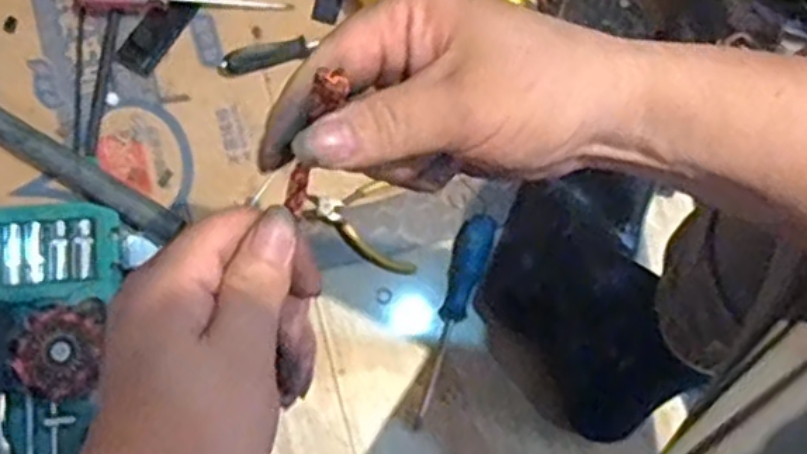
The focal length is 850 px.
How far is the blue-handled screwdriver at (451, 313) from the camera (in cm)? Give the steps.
Opposite edges: (485, 213), (413, 427)
True size across the line of sight: about 20.0 cm
Size in the image = sqrt((485 - 413)^2 + (427 - 213)^2) = 226 px
Depth = focal length * true size / size in the image = 850 * 20.0 / 226 = 75.2 cm
